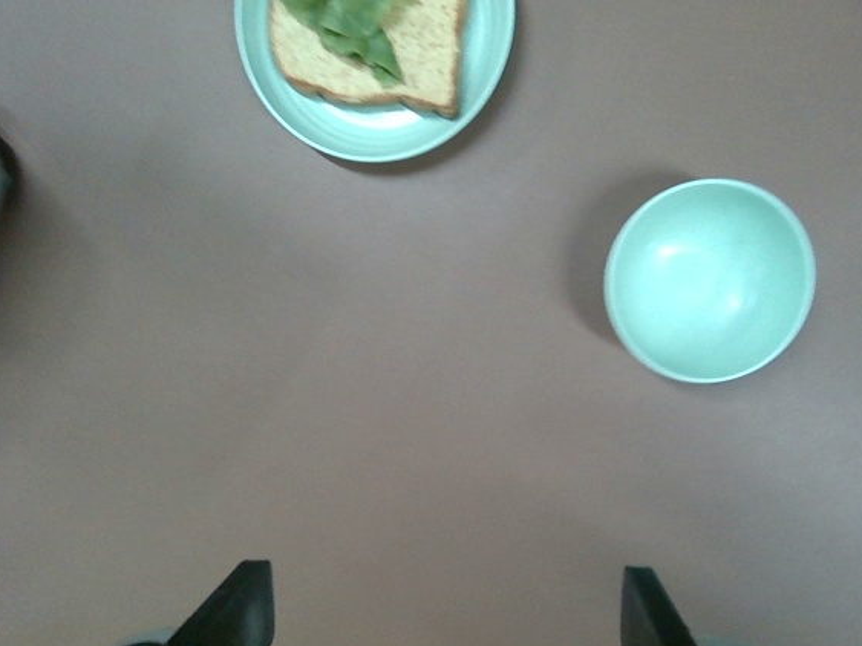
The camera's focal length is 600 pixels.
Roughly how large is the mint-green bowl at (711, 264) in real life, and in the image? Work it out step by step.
True span ≈ 13.7 cm
Edges: (605, 280), (815, 280)
Span in pixels = 815 − 605 = 210 px
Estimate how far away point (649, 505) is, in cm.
47.7
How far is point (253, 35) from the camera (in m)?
0.43
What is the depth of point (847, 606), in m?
0.48
